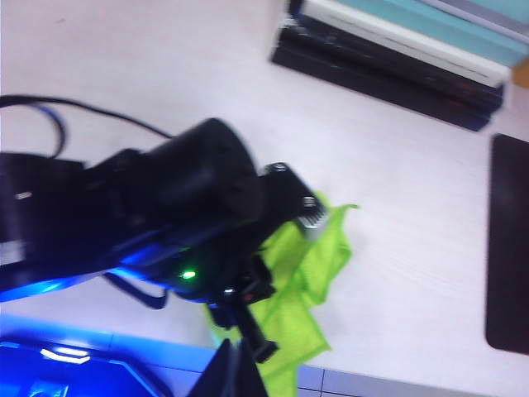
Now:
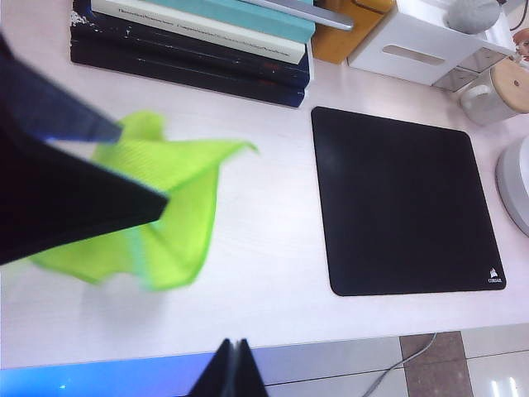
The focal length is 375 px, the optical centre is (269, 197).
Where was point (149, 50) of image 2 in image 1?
[345, 57]
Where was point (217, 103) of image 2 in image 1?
[395, 118]
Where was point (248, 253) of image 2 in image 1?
[405, 281]
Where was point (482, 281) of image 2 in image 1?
out of view
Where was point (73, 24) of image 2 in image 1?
[283, 26]
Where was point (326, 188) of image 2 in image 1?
[496, 227]
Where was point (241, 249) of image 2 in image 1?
[399, 275]
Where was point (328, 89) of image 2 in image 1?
[513, 117]
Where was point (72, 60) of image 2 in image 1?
[270, 59]
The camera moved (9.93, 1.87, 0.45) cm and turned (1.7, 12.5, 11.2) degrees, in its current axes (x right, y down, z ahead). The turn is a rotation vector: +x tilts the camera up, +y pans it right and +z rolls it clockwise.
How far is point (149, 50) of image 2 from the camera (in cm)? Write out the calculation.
In image 1: (345, 57)
Lens distortion: small
Corrected for the turn = (345, 57) rotated by (-1.7, -12.5, -11.2) degrees = (236, 67)
Parallax in x = 236 - 149 = 87 px
Pixels from centre = 236 - 269 = -33 px
Depth = (focal length * move right - pixels from centre * move ahead) / parallax = (375 * 9.93 - (-33) * 0.45) / 87 = (3723.75 - (-14.85)) / 87 = 3738.6 / 87 = 43.0 cm
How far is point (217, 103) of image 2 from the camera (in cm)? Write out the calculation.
In image 1: (395, 118)
Lens distortion: small
Corrected for the turn = (395, 118) rotated by (-1.7, -12.5, -11.2) degrees = (293, 119)
Parallax in x = 293 - 217 = 76 px
Pixels from centre = 293 - 269 = 24 px
Depth = (focal length * move right - pixels from centre * move ahead) / parallax = (375 * 9.93 - 24 * 0.45) / 76 = (3723.75 - 10.8) / 76 = 3712.95 / 76 = 48.9 cm
